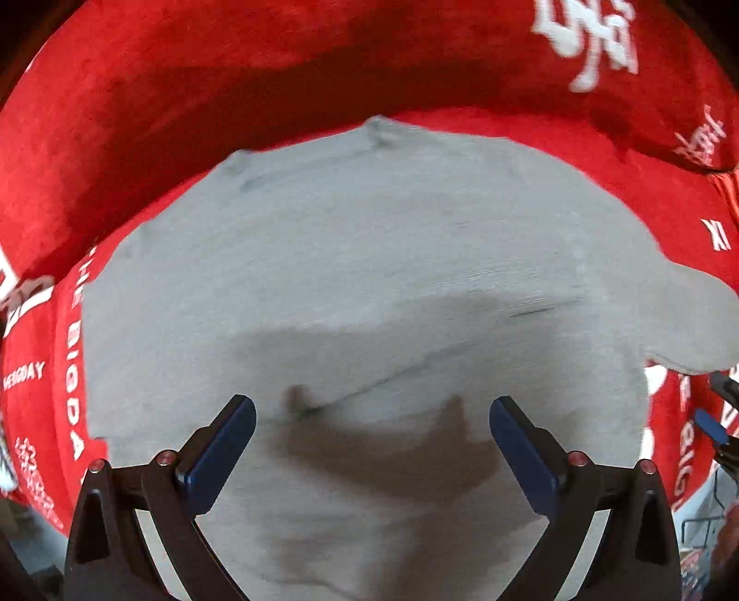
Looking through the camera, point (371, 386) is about 5.5 in away.
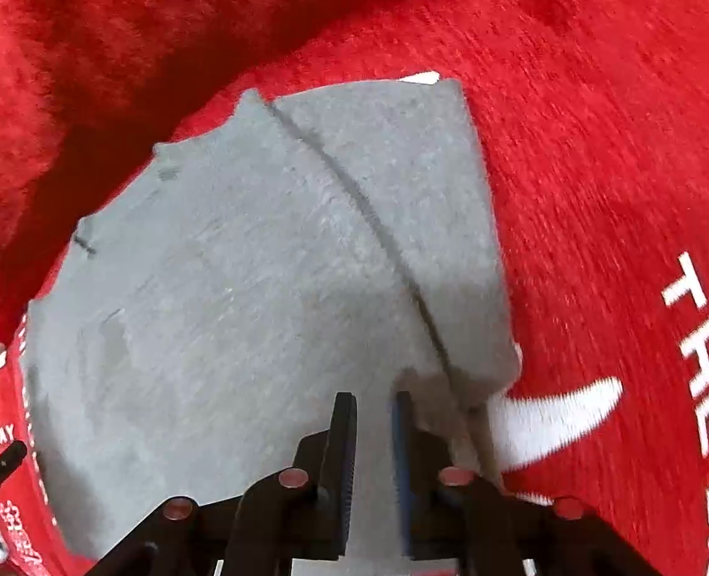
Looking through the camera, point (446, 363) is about 6.3 in away.
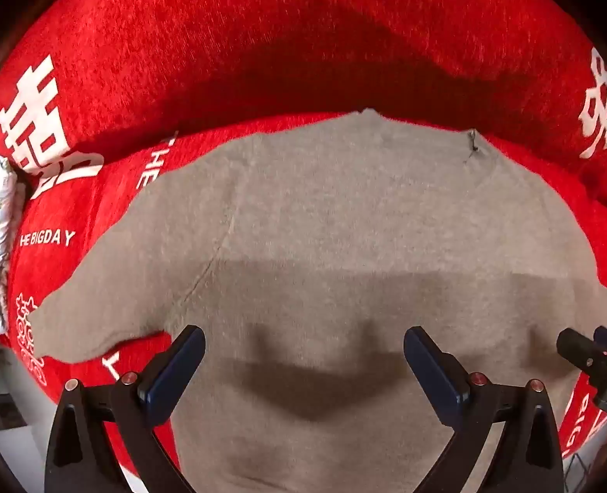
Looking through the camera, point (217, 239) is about 6.7 in away.
